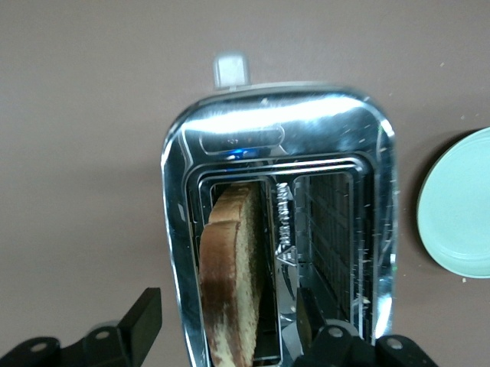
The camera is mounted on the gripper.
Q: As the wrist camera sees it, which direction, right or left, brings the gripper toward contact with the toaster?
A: right
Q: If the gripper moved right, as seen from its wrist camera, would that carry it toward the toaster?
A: yes
